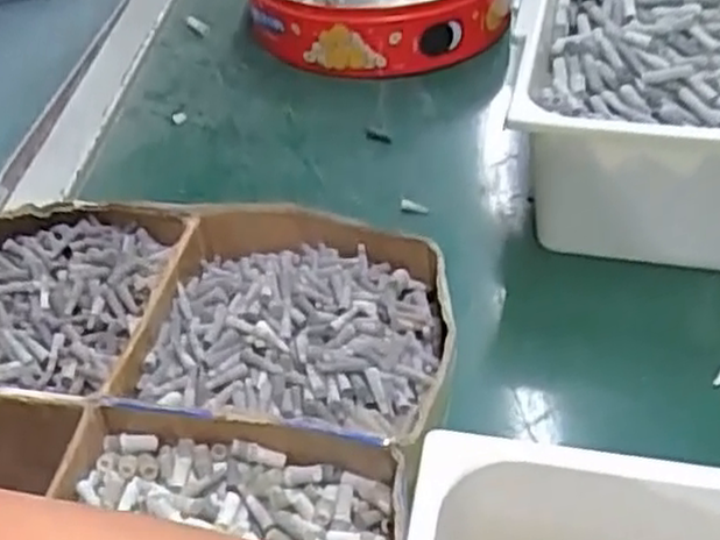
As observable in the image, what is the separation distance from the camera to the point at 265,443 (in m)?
0.346

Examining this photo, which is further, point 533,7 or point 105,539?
point 533,7

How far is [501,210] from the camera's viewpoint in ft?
2.055

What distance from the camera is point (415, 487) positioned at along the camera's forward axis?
32.7 cm

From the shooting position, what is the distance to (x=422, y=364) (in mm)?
387

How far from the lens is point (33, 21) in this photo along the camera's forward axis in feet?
2.865

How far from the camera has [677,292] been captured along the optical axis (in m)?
0.537

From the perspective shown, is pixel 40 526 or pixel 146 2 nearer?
pixel 40 526

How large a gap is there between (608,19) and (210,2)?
0.413m

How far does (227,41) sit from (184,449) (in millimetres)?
532

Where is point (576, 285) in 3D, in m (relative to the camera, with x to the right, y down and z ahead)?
(0.136, 0.010, 0.565)

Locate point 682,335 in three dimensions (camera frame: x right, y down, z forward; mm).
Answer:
(185, 38, 519)

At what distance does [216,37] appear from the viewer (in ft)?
2.644

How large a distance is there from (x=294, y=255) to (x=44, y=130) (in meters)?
0.384

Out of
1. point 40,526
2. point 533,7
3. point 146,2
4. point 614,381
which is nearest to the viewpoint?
point 40,526

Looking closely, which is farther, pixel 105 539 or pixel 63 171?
pixel 63 171

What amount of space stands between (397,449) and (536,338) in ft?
0.764

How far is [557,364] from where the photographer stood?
0.532m

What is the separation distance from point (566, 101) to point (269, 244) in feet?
0.742

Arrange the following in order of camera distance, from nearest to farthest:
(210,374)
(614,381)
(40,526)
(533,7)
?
(40,526) → (210,374) → (614,381) → (533,7)

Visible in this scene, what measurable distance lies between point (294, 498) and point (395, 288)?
0.120 meters

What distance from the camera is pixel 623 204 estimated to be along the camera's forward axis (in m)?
0.539

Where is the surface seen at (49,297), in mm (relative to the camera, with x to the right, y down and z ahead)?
(-155, 14, 430)
